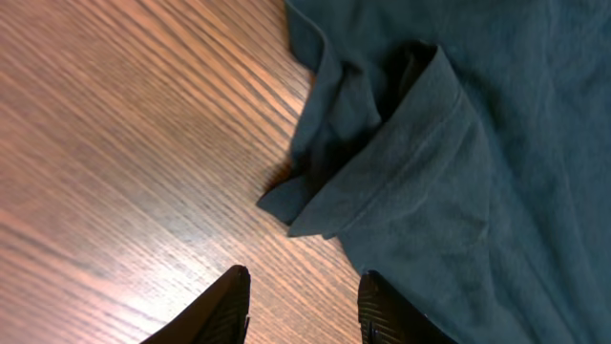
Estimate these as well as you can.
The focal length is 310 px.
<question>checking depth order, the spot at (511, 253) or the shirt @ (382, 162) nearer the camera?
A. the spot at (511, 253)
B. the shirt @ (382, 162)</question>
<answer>B.</answer>
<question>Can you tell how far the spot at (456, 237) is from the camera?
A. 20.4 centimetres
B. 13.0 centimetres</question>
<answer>A.</answer>
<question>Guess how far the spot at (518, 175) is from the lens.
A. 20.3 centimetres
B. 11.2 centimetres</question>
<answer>A.</answer>
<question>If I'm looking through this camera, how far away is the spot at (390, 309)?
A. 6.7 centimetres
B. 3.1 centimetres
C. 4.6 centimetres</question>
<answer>A.</answer>
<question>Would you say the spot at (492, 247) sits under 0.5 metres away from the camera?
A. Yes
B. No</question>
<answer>A.</answer>
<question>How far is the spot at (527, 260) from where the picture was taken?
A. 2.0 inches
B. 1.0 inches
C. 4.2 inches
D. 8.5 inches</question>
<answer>D.</answer>
